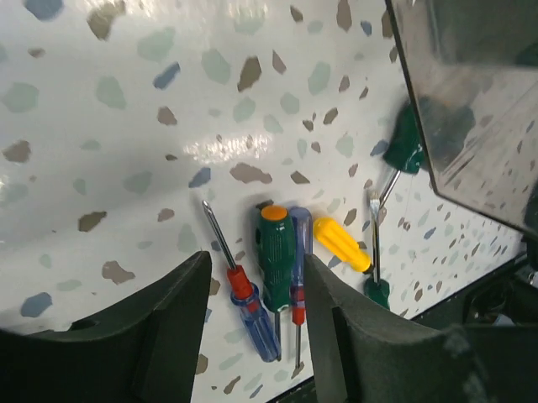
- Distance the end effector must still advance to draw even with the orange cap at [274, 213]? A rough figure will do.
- 0.05 m
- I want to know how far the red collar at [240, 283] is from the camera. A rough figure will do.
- 0.22 m
